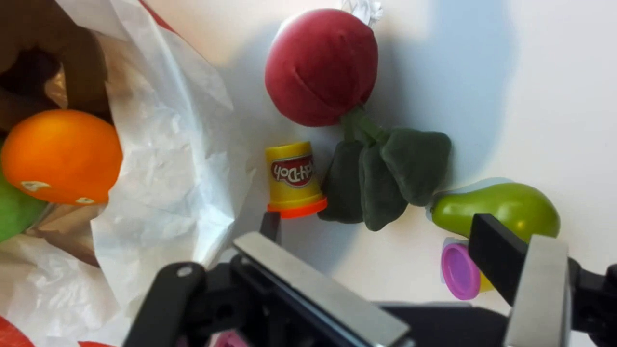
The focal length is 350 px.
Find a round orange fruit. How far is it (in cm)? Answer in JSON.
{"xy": [62, 154], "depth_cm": 23.0}
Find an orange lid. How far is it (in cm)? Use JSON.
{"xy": [298, 210], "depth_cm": 27.5}
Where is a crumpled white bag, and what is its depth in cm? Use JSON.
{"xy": [166, 164], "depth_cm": 24.4}
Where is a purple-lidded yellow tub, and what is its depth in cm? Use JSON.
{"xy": [461, 271], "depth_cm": 33.0}
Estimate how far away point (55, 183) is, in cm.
23.6
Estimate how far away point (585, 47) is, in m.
0.30
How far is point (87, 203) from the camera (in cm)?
25.8
